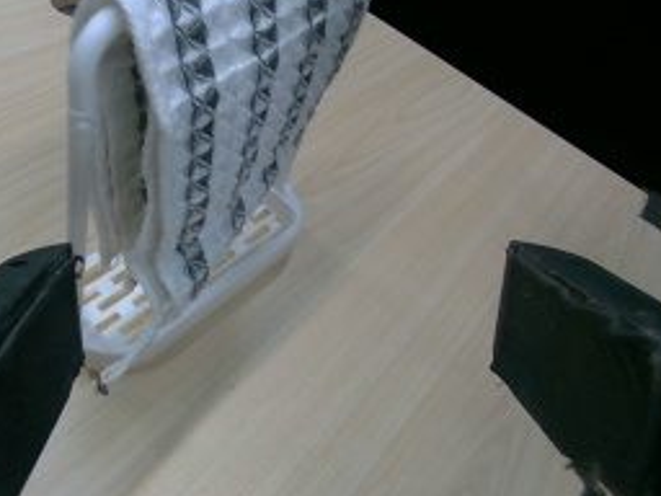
- I'd like the distance from the camera to the towel at x=241, y=89.
- About 18.1 centimetres
- Work out how much farther the point at x=347, y=417 lies from the camera than the point at x=228, y=200 does.
- About 8.8 centimetres
- Looking at this photo, what's the depth of the point at x=138, y=406?
- About 26.8 centimetres
- Which has the larger distance to the camera, the point at x=388, y=73 or the point at x=94, y=461?
- The point at x=388, y=73
- Let me know the depth of the point at x=398, y=269.
- About 38.2 centimetres
- How far off is the point at x=600, y=381 from whoever took this picture?
- About 7.9 centimetres
